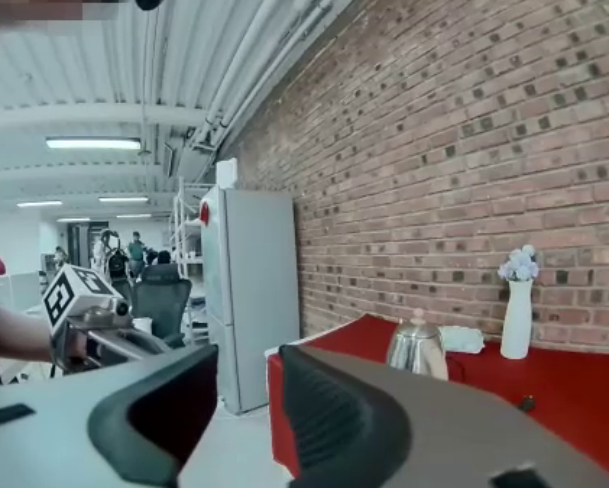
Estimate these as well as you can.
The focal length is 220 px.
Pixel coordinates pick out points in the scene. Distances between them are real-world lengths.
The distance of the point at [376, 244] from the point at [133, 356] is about 4 ft.
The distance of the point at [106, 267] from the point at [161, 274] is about 5 ft.
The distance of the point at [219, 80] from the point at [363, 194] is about 7 ft.
